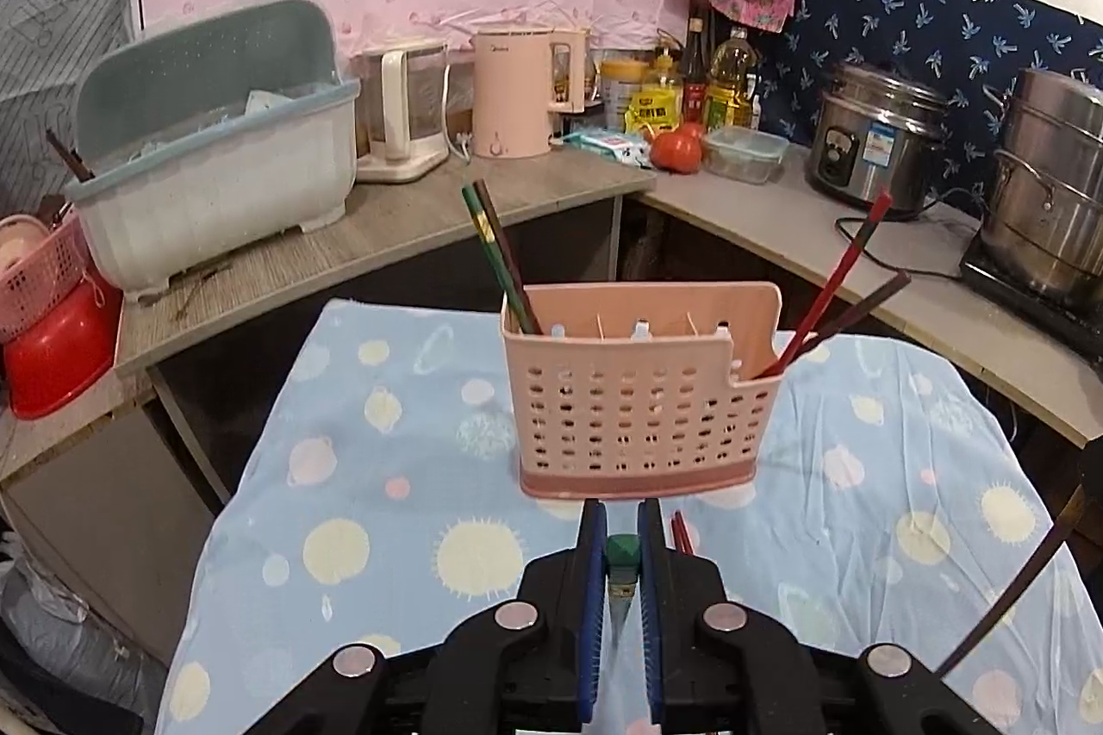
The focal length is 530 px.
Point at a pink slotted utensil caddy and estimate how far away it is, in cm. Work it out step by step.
Position in the image: (618, 416)
Opposite edges: (511, 392), (778, 388)
Size in pixels = sqrt((778 - 511)^2 + (392 - 388)^2) = 267 px
True size: about 17.8 cm
Depth = focal length * true size / size in pixels = 530 * 17.8 / 267 = 35.3 cm
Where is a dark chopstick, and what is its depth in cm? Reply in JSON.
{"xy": [680, 525], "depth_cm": 37.1}
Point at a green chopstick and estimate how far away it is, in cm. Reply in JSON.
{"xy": [470, 195], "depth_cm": 30.8}
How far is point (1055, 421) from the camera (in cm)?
46.5
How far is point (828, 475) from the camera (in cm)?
41.2
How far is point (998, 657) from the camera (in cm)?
27.3
